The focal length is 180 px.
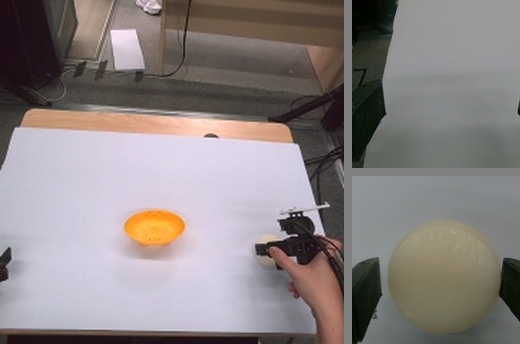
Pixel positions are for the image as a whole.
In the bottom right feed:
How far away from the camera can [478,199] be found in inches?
5.10

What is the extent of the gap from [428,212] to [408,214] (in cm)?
1.6

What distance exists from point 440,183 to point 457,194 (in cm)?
1.6

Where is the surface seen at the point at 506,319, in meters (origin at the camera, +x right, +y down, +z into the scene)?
(0.049, 0.042, 0.126)

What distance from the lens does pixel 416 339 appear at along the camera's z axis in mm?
129

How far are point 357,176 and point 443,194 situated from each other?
71 millimetres

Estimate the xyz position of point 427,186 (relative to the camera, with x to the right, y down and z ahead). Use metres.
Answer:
(-0.007, -0.056, 0.133)

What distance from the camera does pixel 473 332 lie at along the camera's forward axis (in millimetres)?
128

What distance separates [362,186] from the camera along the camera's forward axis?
0.450 feet

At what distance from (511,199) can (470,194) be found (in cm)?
2.9

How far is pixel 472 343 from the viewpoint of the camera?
5.01 inches

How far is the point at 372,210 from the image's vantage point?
0.446 ft

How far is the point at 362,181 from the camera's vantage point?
13.7 centimetres

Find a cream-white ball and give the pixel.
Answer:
[443, 276]

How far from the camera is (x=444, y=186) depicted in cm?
13.2
